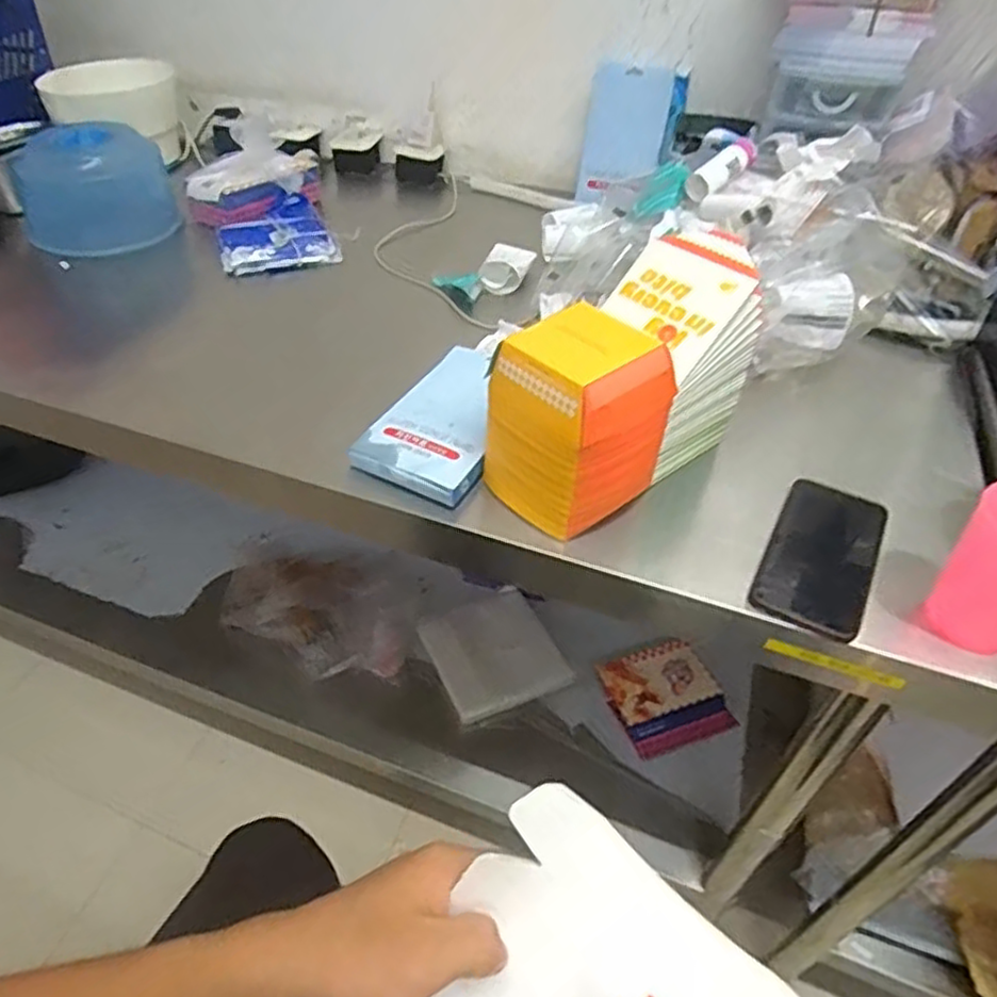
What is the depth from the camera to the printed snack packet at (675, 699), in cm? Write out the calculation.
Opposite edges: (617, 721), (716, 679)
Physical size parallel to the image plane: about 17.3 cm
Size in pixels = sqrt((716 - 617)^2 + (721 - 679)^2) = 108 px
Focal length: about 730 px
Depth = focal length * physical size / size in pixels = 730 * 17.3 / 108 = 116.9 cm
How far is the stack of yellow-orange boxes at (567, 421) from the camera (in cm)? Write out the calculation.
Opposite edges: (575, 303), (575, 538)
Physical size parallel to the image plane: about 20.1 cm
Size in pixels = 538 - 303 = 235 px
Depth = focal length * physical size / size in pixels = 730 * 20.1 / 235 = 62.4 cm
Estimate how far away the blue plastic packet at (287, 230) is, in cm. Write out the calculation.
Opposite edges: (219, 259), (335, 239)
Physical size parallel to the image plane: about 16.6 cm
Size in pixels = sqrt((335 - 219)^2 + (259 - 239)^2) = 118 px
Depth = focal length * physical size / size in pixels = 730 * 16.6 / 118 = 102.7 cm
